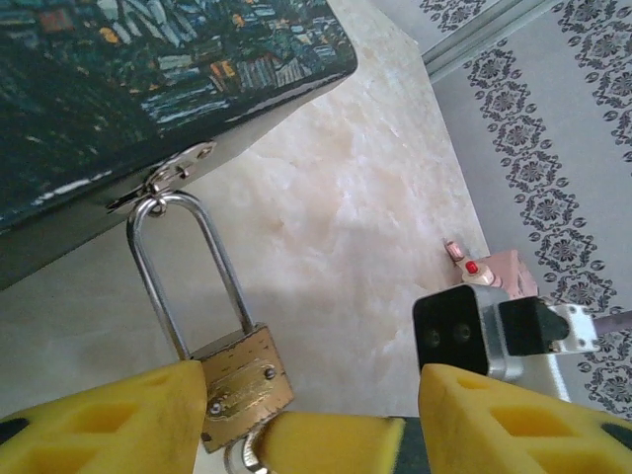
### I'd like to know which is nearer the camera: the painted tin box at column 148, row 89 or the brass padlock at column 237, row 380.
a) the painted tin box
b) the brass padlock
a)

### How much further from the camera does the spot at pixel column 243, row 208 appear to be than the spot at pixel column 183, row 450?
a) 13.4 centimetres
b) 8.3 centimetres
a)

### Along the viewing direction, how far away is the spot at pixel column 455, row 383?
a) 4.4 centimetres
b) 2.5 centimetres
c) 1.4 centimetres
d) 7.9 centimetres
d)

